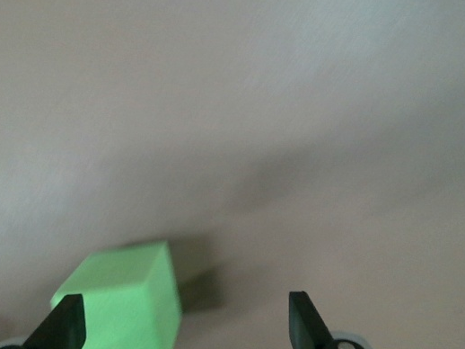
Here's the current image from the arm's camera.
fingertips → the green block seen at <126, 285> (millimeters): 61
